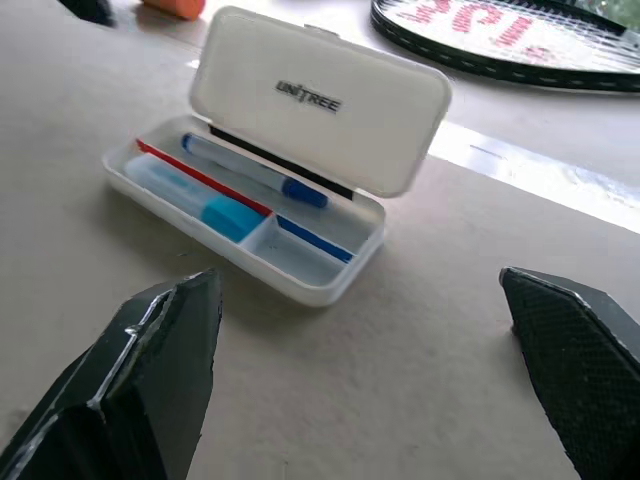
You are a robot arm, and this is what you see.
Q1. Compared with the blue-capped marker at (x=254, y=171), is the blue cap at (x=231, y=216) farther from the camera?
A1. nope

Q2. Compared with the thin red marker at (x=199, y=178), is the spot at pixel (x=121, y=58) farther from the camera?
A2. yep

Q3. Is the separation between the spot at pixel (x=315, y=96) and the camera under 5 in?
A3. nope

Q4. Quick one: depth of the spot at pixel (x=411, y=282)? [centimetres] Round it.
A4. Looks like 23 cm.

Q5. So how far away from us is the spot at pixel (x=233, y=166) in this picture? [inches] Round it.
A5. Somewhere near 11 in.

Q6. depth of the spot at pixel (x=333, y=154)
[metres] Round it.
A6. Approximately 0.26 m.

